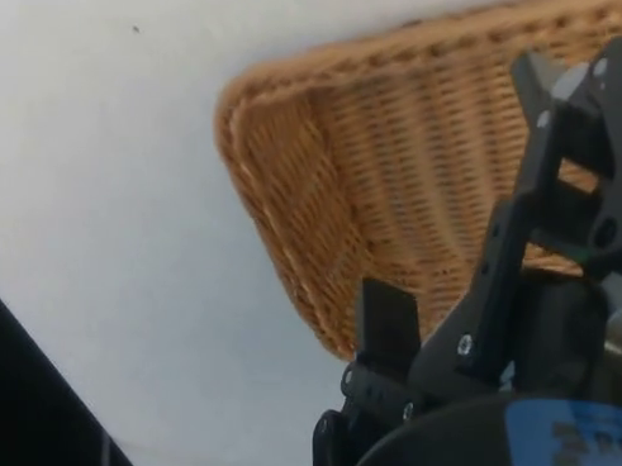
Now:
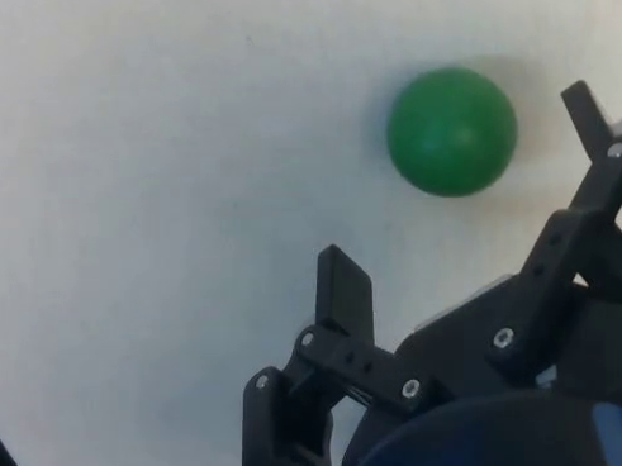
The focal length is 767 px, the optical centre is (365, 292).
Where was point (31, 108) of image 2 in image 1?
out of view
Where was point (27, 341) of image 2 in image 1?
out of view
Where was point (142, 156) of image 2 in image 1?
out of view
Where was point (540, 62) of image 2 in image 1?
out of view
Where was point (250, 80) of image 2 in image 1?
out of view
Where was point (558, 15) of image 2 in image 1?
out of view
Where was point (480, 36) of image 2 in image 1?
out of view
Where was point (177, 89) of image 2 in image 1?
out of view
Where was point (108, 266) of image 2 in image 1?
out of view
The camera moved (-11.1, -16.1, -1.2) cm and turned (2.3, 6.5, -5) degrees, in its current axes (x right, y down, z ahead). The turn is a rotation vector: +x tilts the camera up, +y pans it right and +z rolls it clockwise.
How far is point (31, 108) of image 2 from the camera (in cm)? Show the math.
Same point in image 1: out of view, so can't triangulate
Depth by eye ~ 29.8 cm
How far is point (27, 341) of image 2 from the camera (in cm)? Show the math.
Same point in image 1: out of view, so can't triangulate
Depth by eye ~ 38.0 cm
